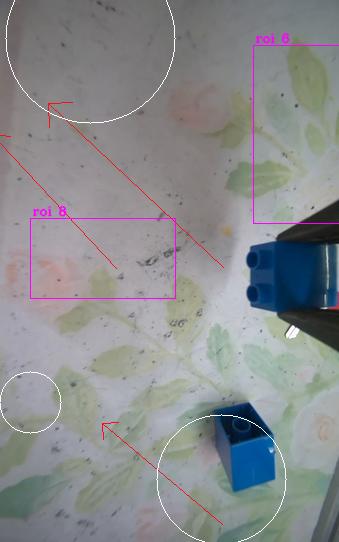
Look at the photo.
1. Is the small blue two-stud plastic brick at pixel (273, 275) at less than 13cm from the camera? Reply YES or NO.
YES
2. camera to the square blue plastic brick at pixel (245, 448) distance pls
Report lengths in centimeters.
13.2cm
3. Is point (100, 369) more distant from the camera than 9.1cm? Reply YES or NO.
YES
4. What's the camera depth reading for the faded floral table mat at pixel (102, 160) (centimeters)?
12.7cm
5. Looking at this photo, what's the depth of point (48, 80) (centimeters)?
11.7cm
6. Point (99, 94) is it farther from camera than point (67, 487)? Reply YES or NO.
NO
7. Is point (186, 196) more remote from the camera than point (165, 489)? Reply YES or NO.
NO
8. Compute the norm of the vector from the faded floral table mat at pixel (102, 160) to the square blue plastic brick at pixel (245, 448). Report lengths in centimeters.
21.7cm
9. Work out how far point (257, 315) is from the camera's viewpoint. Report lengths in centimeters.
15.9cm
